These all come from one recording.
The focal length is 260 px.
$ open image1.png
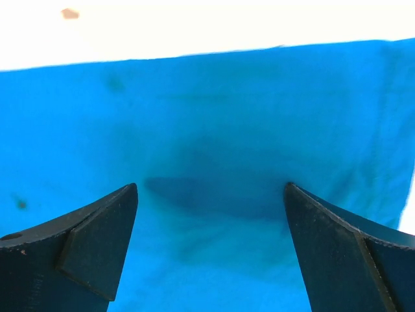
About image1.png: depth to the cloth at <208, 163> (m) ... 0.153
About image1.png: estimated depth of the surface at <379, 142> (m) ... 0.137
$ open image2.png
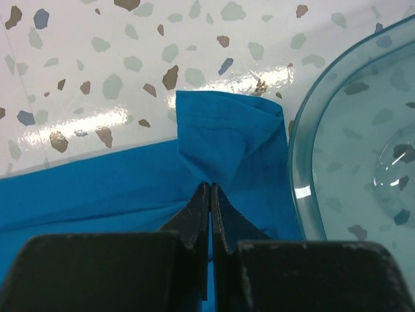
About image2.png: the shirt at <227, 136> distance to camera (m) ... 0.201
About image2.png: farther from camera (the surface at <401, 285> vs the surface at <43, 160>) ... surface at <43, 160>
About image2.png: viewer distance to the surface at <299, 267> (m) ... 0.031
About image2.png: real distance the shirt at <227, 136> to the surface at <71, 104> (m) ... 0.134
